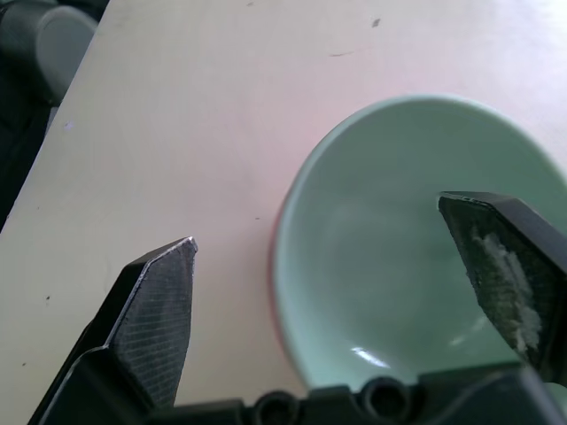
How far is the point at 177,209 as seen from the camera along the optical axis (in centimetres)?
17.3

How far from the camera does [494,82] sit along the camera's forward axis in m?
0.214

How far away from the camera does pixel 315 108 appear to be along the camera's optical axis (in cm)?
19.0

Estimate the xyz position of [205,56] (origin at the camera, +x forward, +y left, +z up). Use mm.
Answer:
(190, 40, 85)

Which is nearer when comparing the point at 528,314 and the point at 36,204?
the point at 528,314

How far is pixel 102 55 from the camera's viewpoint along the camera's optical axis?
0.186 metres

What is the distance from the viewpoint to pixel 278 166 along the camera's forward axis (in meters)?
0.181

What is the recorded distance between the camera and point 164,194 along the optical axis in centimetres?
17.5

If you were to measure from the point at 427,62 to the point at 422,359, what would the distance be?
17.0cm

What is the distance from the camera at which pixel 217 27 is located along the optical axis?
19.3 centimetres

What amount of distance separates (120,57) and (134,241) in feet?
0.328

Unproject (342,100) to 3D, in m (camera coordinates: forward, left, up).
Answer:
(0.194, -0.035, 0.062)

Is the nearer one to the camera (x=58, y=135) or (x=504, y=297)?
(x=504, y=297)

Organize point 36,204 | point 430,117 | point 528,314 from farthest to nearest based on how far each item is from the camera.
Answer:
point 36,204 > point 430,117 > point 528,314

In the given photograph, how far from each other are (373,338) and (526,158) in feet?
0.287

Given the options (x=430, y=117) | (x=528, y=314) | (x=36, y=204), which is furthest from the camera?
(x=36, y=204)

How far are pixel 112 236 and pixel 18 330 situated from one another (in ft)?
0.190

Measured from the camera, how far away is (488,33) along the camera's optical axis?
0.222 metres

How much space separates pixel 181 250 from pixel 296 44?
0.148 m

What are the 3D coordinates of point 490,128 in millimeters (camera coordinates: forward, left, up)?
(115, -70, 28)

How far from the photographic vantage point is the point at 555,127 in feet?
0.703

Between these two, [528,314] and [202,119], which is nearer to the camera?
[528,314]

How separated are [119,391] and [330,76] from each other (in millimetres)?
180
